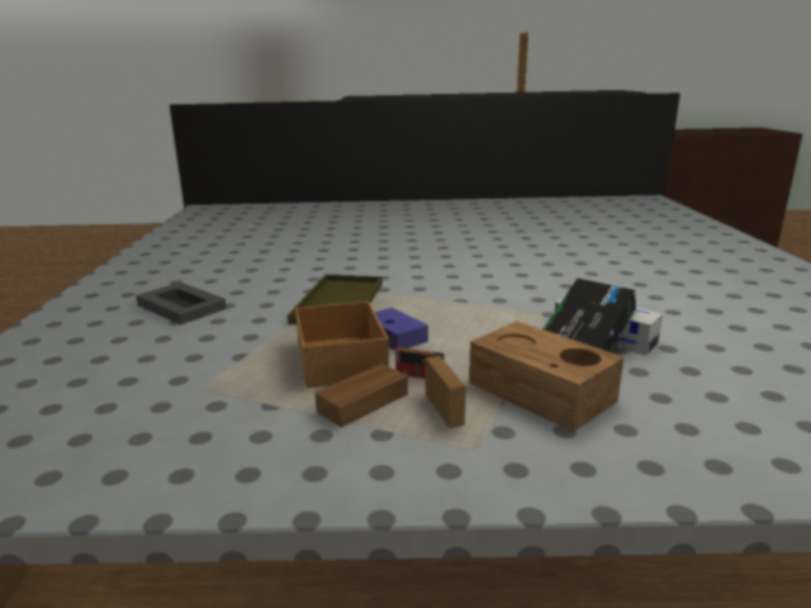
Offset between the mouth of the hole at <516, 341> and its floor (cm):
0.4
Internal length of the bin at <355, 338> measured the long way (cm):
10.6
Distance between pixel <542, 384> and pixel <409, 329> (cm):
19.2
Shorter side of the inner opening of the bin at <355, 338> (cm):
8.3
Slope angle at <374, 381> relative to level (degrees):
0
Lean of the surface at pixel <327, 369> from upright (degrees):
0
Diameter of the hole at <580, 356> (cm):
3.8
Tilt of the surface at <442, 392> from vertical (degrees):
1
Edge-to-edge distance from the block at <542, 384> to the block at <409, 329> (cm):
10.0
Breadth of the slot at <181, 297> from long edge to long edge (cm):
3.5
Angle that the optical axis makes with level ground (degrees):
21
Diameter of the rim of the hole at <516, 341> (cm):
3.8
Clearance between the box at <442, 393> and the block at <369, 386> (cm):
1.7
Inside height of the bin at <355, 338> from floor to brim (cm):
4.4
